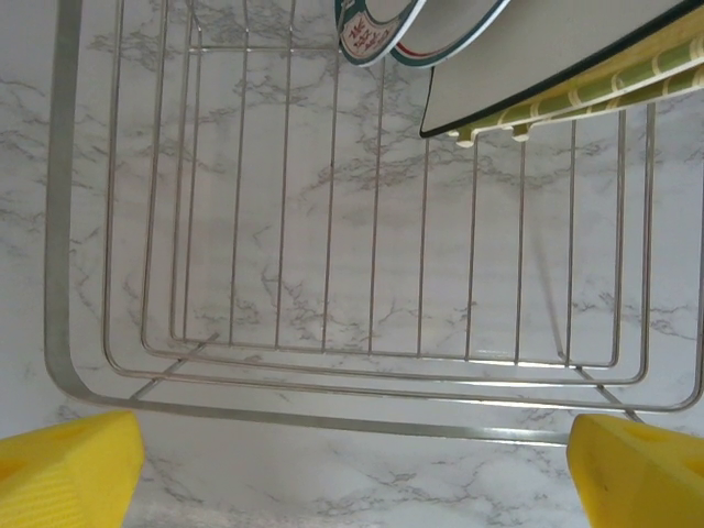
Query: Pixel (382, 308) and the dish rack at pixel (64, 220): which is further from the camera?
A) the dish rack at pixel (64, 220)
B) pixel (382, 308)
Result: B) pixel (382, 308)
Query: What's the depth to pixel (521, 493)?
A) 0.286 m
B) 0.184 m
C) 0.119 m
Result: A) 0.286 m
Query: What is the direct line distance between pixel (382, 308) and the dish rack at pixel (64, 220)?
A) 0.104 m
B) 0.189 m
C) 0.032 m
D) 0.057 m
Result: B) 0.189 m
